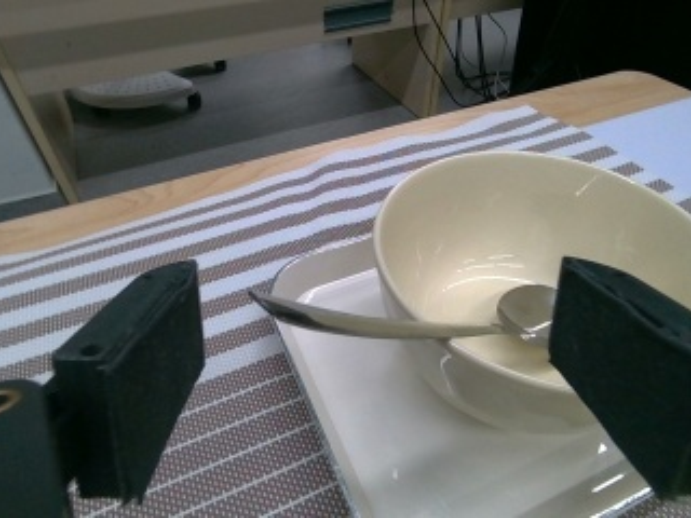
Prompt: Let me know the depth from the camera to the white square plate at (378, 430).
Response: 7.3 inches.

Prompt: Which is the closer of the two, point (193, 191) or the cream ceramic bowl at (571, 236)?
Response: The cream ceramic bowl at (571, 236).

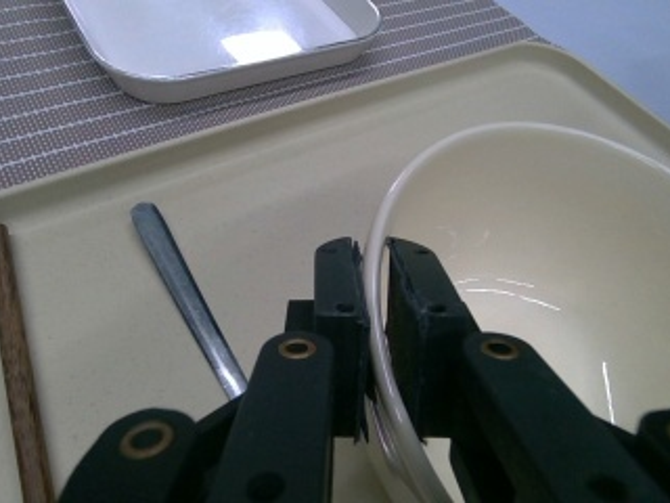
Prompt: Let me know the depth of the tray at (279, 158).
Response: 7.7 inches.

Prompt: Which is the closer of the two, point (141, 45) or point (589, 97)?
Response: Point (141, 45).

